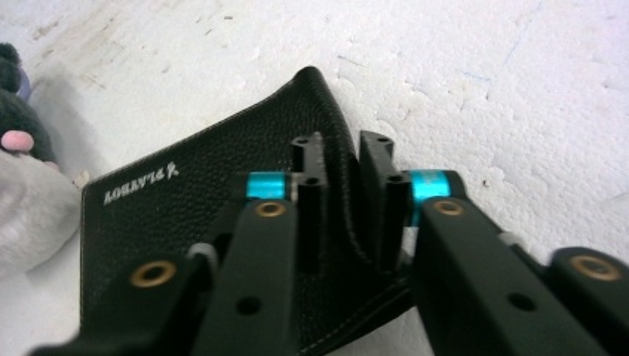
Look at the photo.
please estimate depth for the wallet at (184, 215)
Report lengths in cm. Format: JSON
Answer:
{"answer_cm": 10.9}
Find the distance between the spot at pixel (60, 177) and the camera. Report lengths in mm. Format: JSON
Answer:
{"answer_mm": 131}
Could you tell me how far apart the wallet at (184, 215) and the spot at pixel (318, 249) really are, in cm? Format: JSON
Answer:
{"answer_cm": 5.1}
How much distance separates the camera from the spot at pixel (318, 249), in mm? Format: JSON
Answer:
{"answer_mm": 85}
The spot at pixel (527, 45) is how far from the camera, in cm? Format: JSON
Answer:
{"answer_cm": 12.4}
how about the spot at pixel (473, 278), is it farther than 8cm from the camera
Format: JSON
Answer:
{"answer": false}
